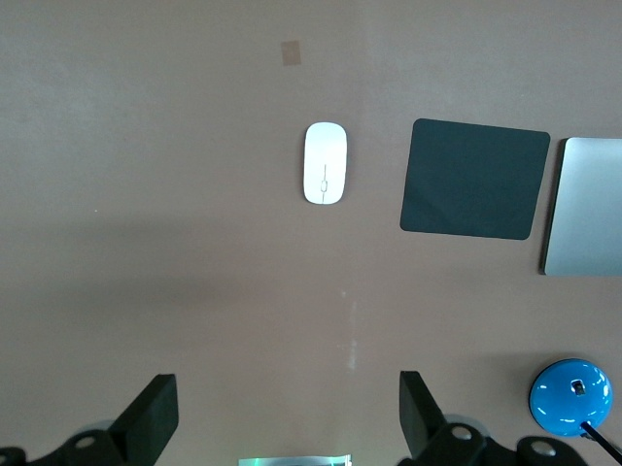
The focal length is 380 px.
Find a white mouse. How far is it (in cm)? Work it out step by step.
Location: (325, 141)
Opposite edges: (323, 204), (326, 123)
Apparent size = √((326 − 323)² + (204 − 123)²) = 81 px
Real size ≈ 11.3 cm
Depth = focal length × real size / apparent size = 380 × 11.3 / 81 = 53.0 cm
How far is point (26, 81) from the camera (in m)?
0.483
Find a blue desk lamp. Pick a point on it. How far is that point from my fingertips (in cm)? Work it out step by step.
Where the fingertips would meet: pixel (290, 379), depth ≈ 16.4 cm
Blue desk lamp: pixel (570, 397), depth ≈ 62.8 cm
Forward = object depth − fingertip depth = 62.8 − 16.4 = 46.4 cm
Right of the fingertips ≈ 44.2 cm
Down from the fingertips ≈ 20.8 cm
Total distance = √(forward² + right² + down²) = √(46.4² + 44.2² + 20.8²) = 67.4 cm
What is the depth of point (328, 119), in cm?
52.1
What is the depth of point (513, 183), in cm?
55.9
